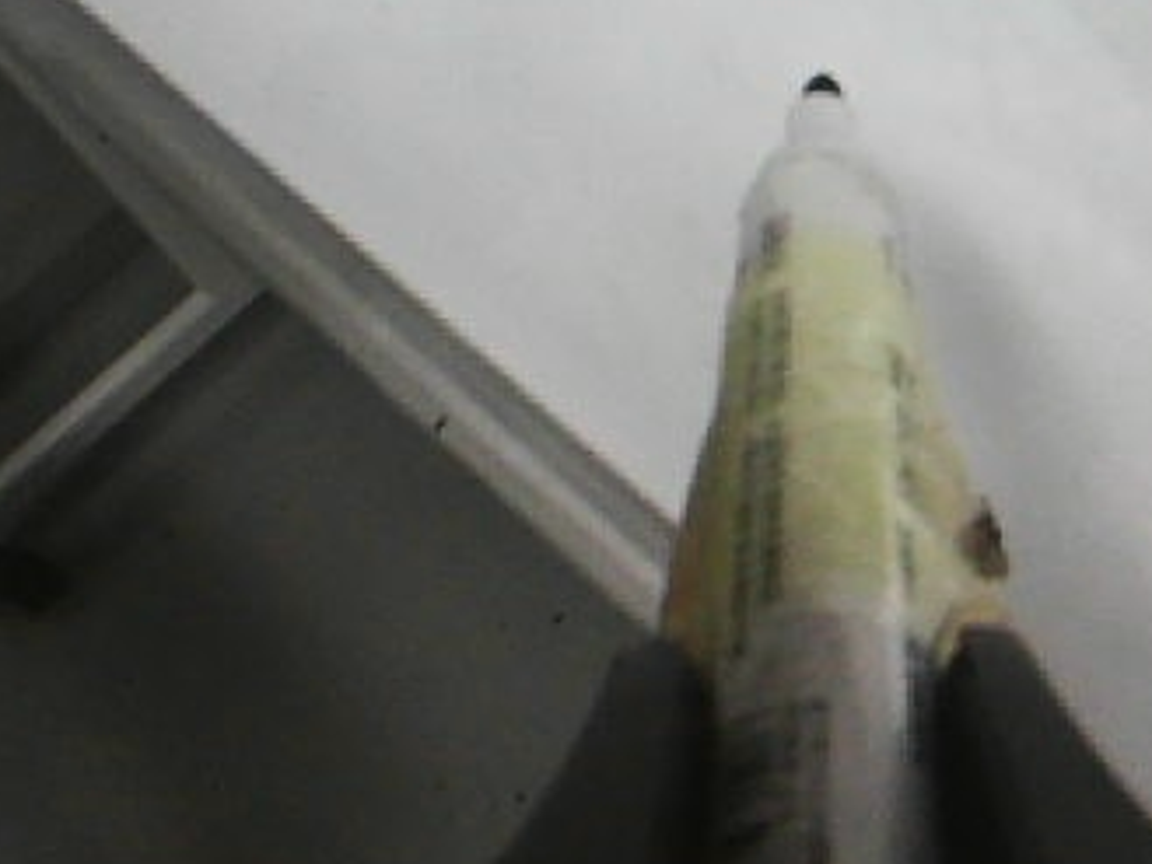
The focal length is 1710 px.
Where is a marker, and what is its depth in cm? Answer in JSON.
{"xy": [838, 554], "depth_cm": 11.5}
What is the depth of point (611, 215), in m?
0.275
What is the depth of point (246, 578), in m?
1.197
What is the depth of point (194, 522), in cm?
122.1
